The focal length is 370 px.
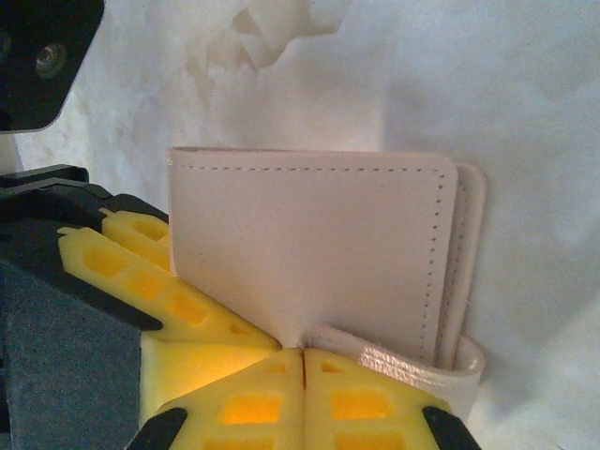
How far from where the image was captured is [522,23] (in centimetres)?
6.9

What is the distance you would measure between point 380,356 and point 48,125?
11.1 cm

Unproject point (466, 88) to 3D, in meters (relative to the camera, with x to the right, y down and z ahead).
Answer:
(0.036, -0.030, 0.078)

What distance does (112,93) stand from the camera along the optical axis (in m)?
0.21

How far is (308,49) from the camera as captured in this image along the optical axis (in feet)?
0.34

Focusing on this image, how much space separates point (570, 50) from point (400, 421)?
0.07 metres

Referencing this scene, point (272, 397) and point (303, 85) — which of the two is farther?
point (303, 85)

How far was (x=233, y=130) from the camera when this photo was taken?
0.459ft

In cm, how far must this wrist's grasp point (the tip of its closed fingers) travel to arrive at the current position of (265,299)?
2.0

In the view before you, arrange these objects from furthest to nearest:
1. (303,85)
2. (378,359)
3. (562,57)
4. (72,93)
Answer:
(72,93) > (303,85) > (378,359) > (562,57)

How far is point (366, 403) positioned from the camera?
72 millimetres

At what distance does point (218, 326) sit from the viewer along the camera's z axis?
92 millimetres

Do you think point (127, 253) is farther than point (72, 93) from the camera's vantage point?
No

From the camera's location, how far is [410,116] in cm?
8.9

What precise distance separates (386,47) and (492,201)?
4.4cm

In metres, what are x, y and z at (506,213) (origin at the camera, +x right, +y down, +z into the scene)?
(0.044, -0.003, 0.079)

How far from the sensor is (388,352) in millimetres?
88

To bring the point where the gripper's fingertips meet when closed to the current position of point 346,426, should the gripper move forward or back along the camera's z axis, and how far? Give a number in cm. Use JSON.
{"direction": "back", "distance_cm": 3.4}

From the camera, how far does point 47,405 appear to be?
3.42 inches

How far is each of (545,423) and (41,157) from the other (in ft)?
1.54

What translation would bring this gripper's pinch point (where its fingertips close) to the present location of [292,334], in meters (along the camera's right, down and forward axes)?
(-0.003, -0.007, 0.005)

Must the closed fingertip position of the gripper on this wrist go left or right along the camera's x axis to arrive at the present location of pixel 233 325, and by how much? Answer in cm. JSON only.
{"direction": "left", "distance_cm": 1.8}

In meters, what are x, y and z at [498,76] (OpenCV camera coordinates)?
(0.040, -0.031, 0.074)

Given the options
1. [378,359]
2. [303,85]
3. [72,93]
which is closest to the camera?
[378,359]

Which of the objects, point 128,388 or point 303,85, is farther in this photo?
point 303,85

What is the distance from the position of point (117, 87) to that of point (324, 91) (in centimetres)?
15.5

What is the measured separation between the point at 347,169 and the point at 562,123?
41 mm
